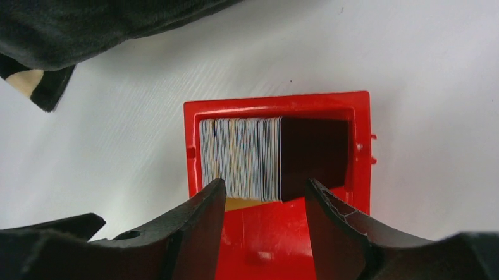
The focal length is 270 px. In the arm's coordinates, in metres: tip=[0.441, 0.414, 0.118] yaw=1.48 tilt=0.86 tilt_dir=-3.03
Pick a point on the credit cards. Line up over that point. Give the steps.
Credit cards: pixel (243, 158)
Going straight down, the gripper lands at: (272, 178)
Gap right in the picture ~ -0.019 m
Gap up in the picture ~ 0.012 m
Picture right, in the arm's axes = (cos(yaw), sin(yaw)) = (cos(1.48), sin(1.48)) = (0.091, 0.996)
Picture up, in the arm's axes = (-sin(yaw), cos(yaw)) = (-0.996, 0.091)
Move = gap right * picture right + gap up * picture up = -0.019 * (0.091, 0.996) + 0.012 * (-0.996, 0.091) = (-0.014, -0.018) m
Target = tip + move = (0.441, 0.414) + (-0.014, -0.018) = (0.427, 0.396) m
Length of the move = sqrt((-0.014)**2 + (-0.018)**2) = 0.023 m
Already lined up (within 0.02 m)? 0.023 >= 0.02, so no
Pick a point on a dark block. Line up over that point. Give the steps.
Dark block: pixel (314, 158)
Going straight down, the gripper lands at: (272, 178)
Gap right in the picture ~ 0.025 m
Gap up in the picture ~ 0.012 m
Picture right, in the arm's axes = (cos(yaw), sin(yaw)) = (cos(1.48), sin(1.48)) = (0.091, 0.996)
Picture up, in the arm's axes = (-sin(yaw), cos(yaw)) = (-0.996, 0.091)
Move = gap right * picture right + gap up * picture up = 0.025 * (0.091, 0.996) + 0.012 * (-0.996, 0.091) = (-0.010, 0.026) m
Target = tip + move = (0.441, 0.414) + (-0.010, 0.026) = (0.431, 0.440) m
Length of the move = sqrt((-0.010)**2 + 0.026**2) = 0.028 m
Already lined up (within 0.02 m)? 0.028 >= 0.02, so no
